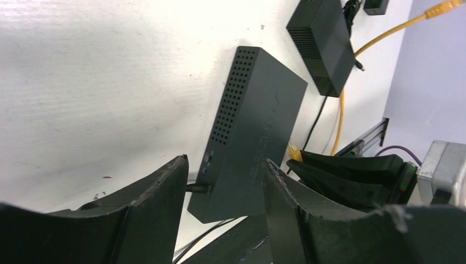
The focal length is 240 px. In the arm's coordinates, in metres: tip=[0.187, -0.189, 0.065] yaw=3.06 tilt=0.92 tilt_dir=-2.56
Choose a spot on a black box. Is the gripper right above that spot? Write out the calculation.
Black box: at (262, 95)
Where the gripper would land: (171, 136)
Gap right in the image ≈ 0.079 m
Gap up in the image ≈ 0.025 m
Image right, in the arm's axes = (cos(yaw), sin(yaw)) = (cos(3.06), sin(3.06)) = (-0.997, 0.082)
Image up, in the arm's axes = (-sin(yaw), cos(yaw)) = (-0.082, -0.997)
Move = gap right × image right + gap up × image up = 0.079 × (-0.997, 0.082) + 0.025 × (-0.082, -0.997) = (-0.081, -0.018) m
New position = tip + move = (0.187, -0.189) + (-0.081, -0.018) = (0.106, -0.207) m
Distance to move = √((-0.081)² + (-0.018)²) = 0.083 m
Lined up (within 0.02 m)? 0.083 ≥ 0.02, so no
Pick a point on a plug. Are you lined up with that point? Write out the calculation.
Plug: at (371, 10)
Where the gripper would land: (171, 136)
Gap right in the image ≈ 0.367 m
Gap up in the image ≈ 0.118 m
Image right, in the arm's axes = (cos(yaw), sin(yaw)) = (cos(3.06), sin(3.06)) = (-0.997, 0.082)
Image up, in the arm's axes = (-sin(yaw), cos(yaw)) = (-0.082, -0.997)
Move = gap right × image right + gap up × image up = 0.367 × (-0.997, 0.082) + 0.118 × (-0.082, -0.997) = (-0.376, -0.088) m
New position = tip + move = (0.187, -0.189) + (-0.376, -0.088) = (-0.189, -0.277) m
Distance to move = √((-0.376)² + (-0.088)²) = 0.386 m
Lined up (within 0.02 m)? 0.386 ≥ 0.02, so no
